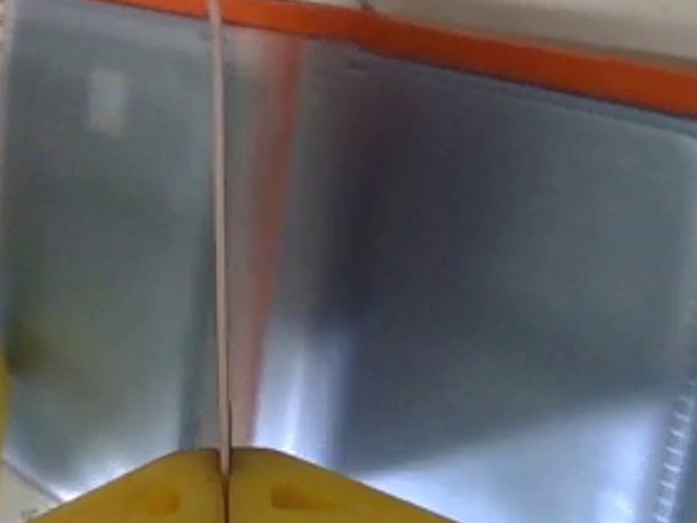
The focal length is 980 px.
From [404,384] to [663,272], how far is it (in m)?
0.040

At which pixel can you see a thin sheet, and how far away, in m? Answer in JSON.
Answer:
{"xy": [222, 232], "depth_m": 0.154}

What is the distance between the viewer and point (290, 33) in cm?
14.4

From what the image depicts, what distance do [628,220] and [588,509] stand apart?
0.038 m

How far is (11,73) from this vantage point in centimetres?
17.3

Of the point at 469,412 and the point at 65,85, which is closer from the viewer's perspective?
the point at 469,412

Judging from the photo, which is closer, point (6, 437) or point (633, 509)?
point (633, 509)

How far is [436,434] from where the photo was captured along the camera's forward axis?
0.144 m

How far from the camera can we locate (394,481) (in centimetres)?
14.9

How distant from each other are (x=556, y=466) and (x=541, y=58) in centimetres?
5.3

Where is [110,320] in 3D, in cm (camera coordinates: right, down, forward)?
(-4.2, 1.1, 17.3)

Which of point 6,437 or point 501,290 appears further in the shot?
point 6,437

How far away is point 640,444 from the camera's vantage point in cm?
12.8

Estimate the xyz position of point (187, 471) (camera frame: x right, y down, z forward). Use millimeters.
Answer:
(-14, 18, 86)

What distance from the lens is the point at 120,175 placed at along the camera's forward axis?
164 millimetres

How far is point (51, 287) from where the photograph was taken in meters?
0.179

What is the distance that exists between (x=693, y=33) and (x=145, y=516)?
3.36 inches

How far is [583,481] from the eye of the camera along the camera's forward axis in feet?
0.437
